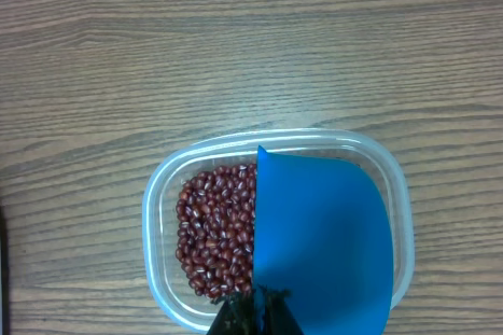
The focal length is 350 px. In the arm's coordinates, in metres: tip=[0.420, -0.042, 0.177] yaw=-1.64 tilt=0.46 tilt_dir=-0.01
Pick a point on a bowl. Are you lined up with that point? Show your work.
Bowl: at (337, 143)
Spot straight below the gripper: (272, 235)
Error right in the image ~ 0.040 m
Error up in the image ~ 0.063 m
Image right, in the arm's axes = (cos(yaw), sin(yaw)) = (cos(-1.64), sin(-1.64)) = (-0.069, -0.998)
Image up, in the arm's axes = (-sin(yaw), cos(yaw)) = (0.998, -0.069)
Move = error right * image right + error up * image up = 0.040 * (-0.069, -0.998) + 0.063 * (0.998, -0.069) = (0.060, -0.044) m
Goal = tip + move = (0.420, -0.042) + (0.060, -0.044) = (0.480, -0.086) m
Distance to move = sqrt(0.060**2 + (-0.044)**2) = 0.074 m
Lined up (within 0.02 m)? 0.074 >= 0.02, so no
